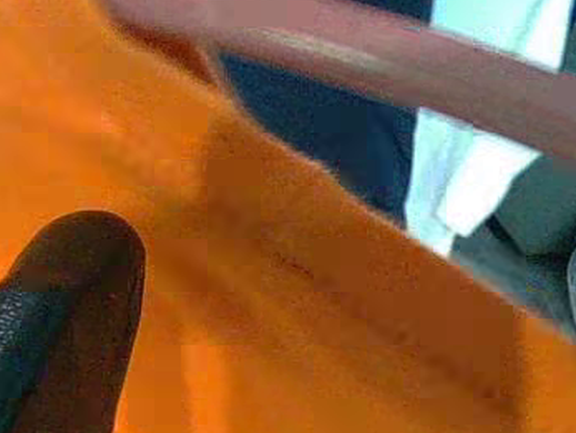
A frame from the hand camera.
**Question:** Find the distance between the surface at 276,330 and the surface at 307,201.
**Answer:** 2.3 centimeters.

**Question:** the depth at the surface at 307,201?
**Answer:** 9.5 centimeters.

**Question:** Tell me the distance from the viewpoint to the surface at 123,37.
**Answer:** 8.9 centimeters.

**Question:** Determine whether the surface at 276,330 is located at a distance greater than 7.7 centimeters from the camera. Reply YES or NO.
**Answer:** YES.

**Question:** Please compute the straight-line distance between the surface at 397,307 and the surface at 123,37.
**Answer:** 5.4 centimeters.

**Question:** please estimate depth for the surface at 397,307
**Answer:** 9.8 centimeters.

